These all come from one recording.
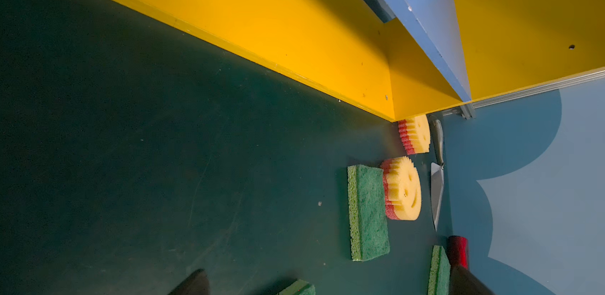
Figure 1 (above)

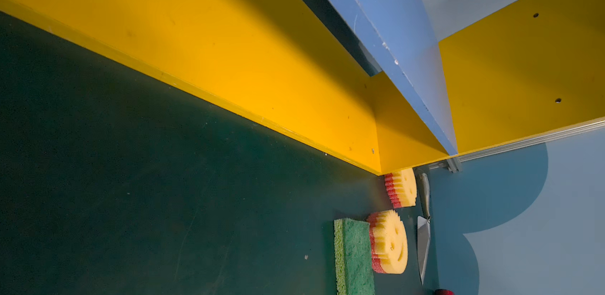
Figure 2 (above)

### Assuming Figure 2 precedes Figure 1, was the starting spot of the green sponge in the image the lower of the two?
Yes.

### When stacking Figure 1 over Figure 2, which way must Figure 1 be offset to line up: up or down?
Down.

